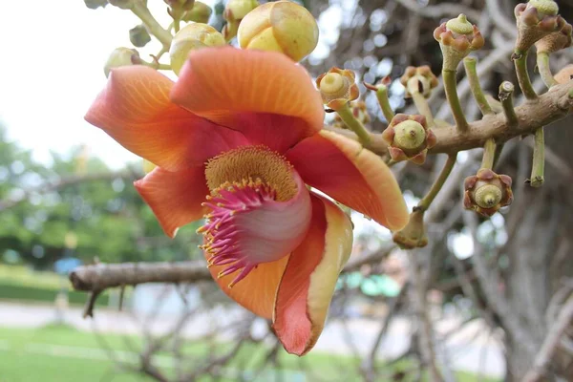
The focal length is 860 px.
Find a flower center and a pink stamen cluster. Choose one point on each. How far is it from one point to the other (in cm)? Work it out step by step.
Flower center: at (252, 210), depth ≈ 26.6 cm
Pink stamen cluster: at (228, 225), depth ≈ 26.6 cm
Offset in the image plane ≈ 0.9 cm
Depth offset = 26.6 - 26.6 = 0.0 cm
Distance = √(offset in the image plane² + depth offset²) = √(0.9² + 0.0²) = 0.9 cm
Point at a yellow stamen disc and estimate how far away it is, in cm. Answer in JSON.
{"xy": [252, 170], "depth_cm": 28.4}
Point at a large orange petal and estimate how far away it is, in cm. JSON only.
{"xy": [311, 278], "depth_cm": 26.0}
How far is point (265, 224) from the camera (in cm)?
26.6
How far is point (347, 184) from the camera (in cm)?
27.9
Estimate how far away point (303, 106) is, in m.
0.250
